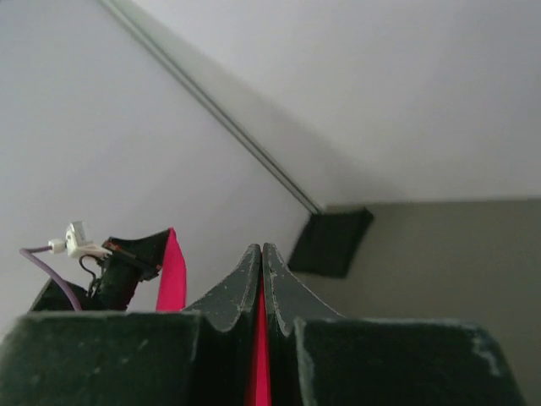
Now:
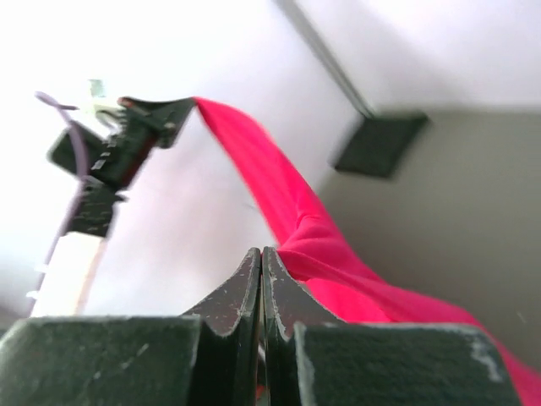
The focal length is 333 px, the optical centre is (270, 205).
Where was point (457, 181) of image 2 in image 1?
[407, 274]
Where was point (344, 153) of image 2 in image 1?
[298, 252]
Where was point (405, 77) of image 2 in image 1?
[343, 177]
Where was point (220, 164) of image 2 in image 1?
hidden
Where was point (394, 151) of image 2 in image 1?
[344, 247]
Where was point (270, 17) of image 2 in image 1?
[214, 134]
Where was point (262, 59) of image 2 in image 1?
[208, 171]
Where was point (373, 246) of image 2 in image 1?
hidden
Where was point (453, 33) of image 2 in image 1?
[374, 139]
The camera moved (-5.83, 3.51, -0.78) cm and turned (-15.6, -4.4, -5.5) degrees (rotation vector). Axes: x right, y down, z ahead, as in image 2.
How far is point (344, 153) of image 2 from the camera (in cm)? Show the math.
Same point in image 1: (298, 252)
Lens distortion: small
Without the rotation = (298, 252) rotated by (15.6, 4.4, 5.5) degrees = (324, 165)
Disparity in x = 324 - 344 = -20 px
Pixels from centre = 324 - 270 = 54 px
Depth = (focal length * move right - pixels from centre * move ahead) / disparity = (333 * (-5.83) - 54 * (-0.78)) / (-20) = (-1941.39 - (-42.12)) / (-20) = -1899.27 / (-20) = 95.0 cm
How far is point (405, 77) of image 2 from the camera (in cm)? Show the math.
Same point in image 1: (343, 177)
Lens distortion: small
Without the rotation = (343, 177) rotated by (15.6, 4.4, 5.5) degrees = (383, 89)
Disparity in x = 383 - 405 = -22 px
Pixels from centre = 383 - 270 = 113 px
Depth = (focal length * move right - pixels from centre * move ahead) / disparity = (333 * (-5.83) - 113 * (-0.78)) / (-22) = (-1941.39 - (-88.14)) / (-22) = -1853.25 / (-22) = 84.2 cm
